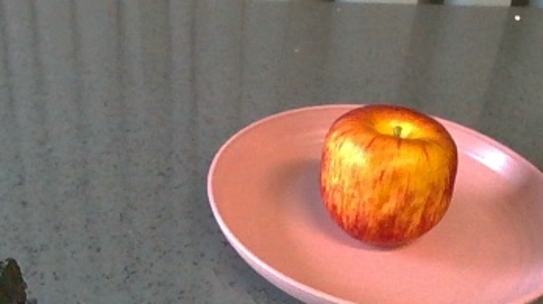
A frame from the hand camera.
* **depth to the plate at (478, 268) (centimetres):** 32
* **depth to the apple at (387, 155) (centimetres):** 30
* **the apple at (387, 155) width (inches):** 3
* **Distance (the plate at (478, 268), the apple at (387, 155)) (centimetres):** 8
